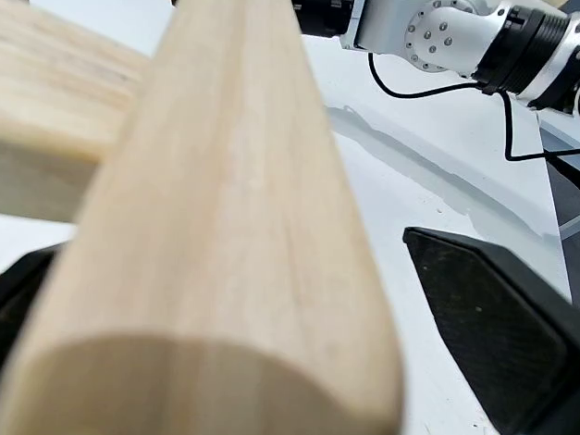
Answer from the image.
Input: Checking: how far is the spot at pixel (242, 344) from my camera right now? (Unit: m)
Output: 0.05 m
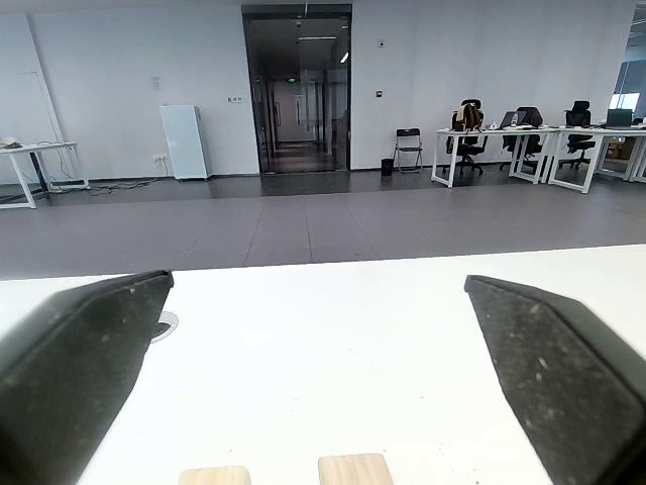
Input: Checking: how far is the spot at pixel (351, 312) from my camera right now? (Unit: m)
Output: 0.33 m
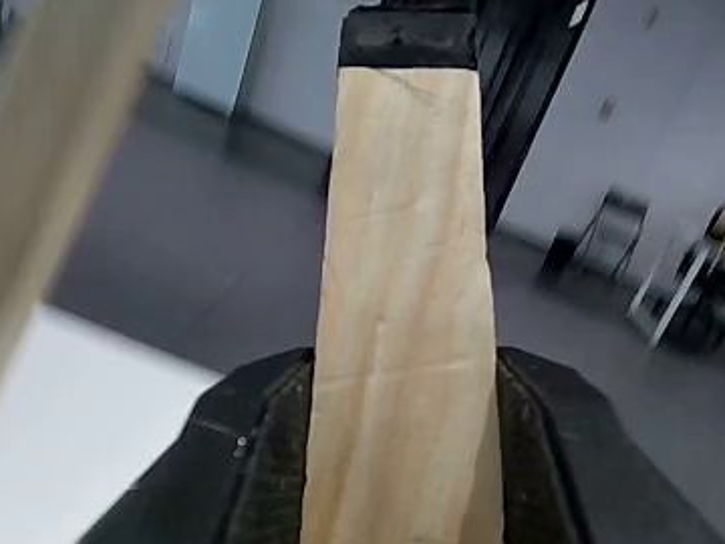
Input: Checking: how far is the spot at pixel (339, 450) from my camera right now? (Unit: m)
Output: 0.09 m
